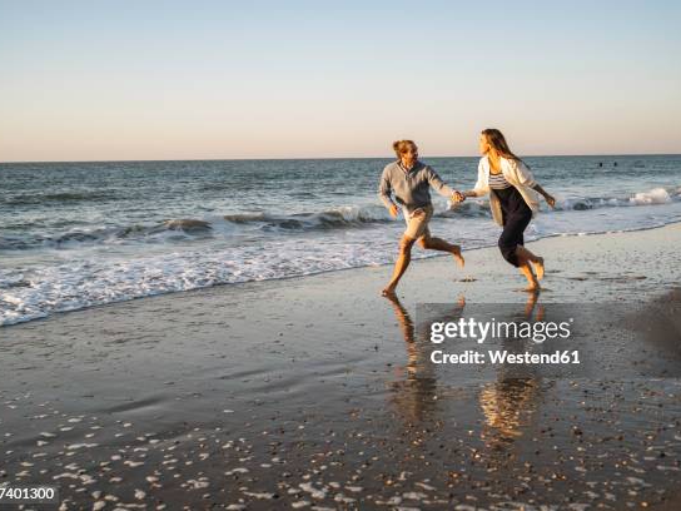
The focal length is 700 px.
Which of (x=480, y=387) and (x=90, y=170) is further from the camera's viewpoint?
(x=90, y=170)

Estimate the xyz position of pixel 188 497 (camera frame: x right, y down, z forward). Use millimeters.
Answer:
(-709, 1129, 3288)

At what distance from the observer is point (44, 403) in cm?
471

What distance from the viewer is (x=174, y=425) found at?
4.24m

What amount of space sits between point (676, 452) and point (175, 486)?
2540 millimetres

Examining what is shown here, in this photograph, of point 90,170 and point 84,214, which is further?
point 90,170

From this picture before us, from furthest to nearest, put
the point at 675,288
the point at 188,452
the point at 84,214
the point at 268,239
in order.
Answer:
1. the point at 84,214
2. the point at 268,239
3. the point at 675,288
4. the point at 188,452

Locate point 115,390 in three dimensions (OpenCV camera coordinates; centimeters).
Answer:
(-158, 95, 498)

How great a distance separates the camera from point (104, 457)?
3.78 m

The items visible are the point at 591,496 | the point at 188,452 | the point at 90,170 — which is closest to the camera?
the point at 591,496

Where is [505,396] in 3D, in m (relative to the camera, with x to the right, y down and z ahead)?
(1.09, 0.93, 4.66)

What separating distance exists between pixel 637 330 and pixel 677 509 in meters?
3.74

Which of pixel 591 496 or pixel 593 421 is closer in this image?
pixel 591 496

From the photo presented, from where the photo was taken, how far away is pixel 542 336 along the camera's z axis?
643 cm

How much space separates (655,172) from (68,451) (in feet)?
230

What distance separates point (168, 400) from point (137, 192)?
1373 inches

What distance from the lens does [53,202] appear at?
30330 mm

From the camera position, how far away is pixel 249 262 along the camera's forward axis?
11709mm

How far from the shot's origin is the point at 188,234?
1699 centimetres

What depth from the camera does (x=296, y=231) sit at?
18.2 meters

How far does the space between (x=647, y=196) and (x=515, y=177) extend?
21864 millimetres

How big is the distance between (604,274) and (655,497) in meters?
7.08

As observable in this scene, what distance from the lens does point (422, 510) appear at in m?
3.11
